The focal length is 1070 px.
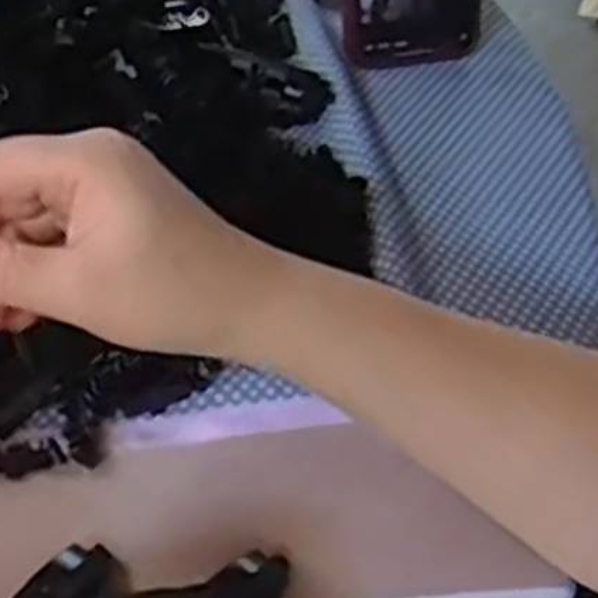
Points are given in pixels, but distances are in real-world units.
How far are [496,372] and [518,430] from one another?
0.064 ft

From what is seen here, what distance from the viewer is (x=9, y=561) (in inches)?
14.42

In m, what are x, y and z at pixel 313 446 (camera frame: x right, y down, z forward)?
(0.005, 0.053, 0.401)

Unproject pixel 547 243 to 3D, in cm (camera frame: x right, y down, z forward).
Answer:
(11.3, -2.6, 49.6)

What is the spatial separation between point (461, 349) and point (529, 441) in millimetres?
36

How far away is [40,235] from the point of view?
35.7 centimetres

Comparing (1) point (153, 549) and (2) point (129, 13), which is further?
(2) point (129, 13)

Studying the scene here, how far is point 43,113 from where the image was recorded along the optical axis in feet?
1.398

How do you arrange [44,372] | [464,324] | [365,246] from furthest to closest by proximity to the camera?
[365,246]
[44,372]
[464,324]

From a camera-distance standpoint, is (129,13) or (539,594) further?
(129,13)

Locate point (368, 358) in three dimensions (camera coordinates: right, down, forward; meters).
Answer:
(0.022, 0.018, 0.345)

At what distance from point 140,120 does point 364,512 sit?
18.7 centimetres

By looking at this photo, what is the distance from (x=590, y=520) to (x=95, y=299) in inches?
6.89

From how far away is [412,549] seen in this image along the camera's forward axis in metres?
0.379

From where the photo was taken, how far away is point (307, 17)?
0.606 m

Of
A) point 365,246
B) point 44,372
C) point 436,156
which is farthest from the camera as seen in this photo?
point 436,156

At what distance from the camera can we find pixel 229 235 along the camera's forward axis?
338 mm

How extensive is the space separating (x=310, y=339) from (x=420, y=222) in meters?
0.166

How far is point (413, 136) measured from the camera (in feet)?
1.751

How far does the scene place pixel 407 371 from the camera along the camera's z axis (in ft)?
1.142

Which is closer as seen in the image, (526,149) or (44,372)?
(44,372)

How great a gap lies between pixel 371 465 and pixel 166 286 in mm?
117

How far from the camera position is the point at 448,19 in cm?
58.4
